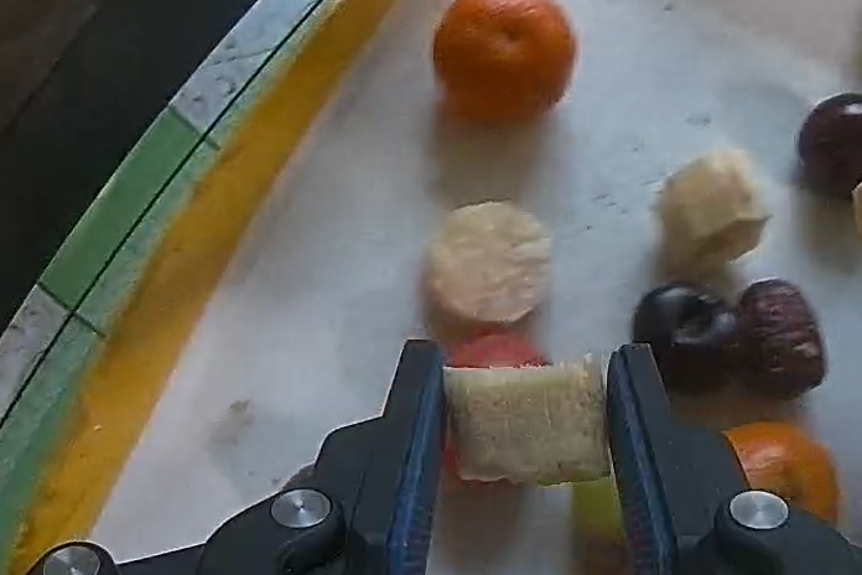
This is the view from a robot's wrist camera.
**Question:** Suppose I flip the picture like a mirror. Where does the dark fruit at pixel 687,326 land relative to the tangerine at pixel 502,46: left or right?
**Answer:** left

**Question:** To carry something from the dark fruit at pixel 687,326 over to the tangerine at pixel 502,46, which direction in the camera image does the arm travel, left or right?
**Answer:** left

